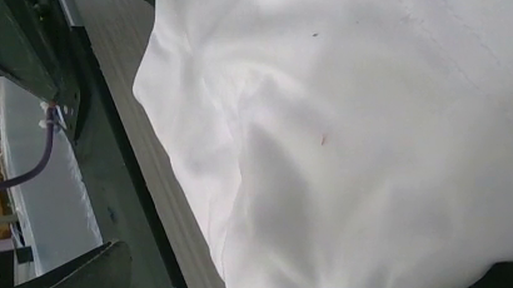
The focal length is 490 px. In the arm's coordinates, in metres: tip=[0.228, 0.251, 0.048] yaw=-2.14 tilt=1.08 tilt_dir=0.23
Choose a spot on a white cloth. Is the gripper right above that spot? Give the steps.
White cloth: pixel (382, 120)
Spot straight below the gripper: (300, 247)
Error right in the image ~ 0.033 m
Error up in the image ~ 0.043 m
Image right, in the arm's axes = (cos(yaw), sin(yaw)) = (cos(-2.14), sin(-2.14)) = (-0.539, -0.842)
Image up, in the arm's axes = (-sin(yaw), cos(yaw)) = (0.842, -0.539)
Move = error right * image right + error up * image up = 0.033 * (-0.539, -0.842) + 0.043 * (0.842, -0.539) = (0.018, -0.051) m
Goal = tip + move = (0.228, 0.251) + (0.018, -0.051) = (0.246, 0.200) m
Length of the move = sqrt(0.018**2 + (-0.051)**2) = 0.054 m
Lined up (within 0.02 m)? 0.054 >= 0.02, so no
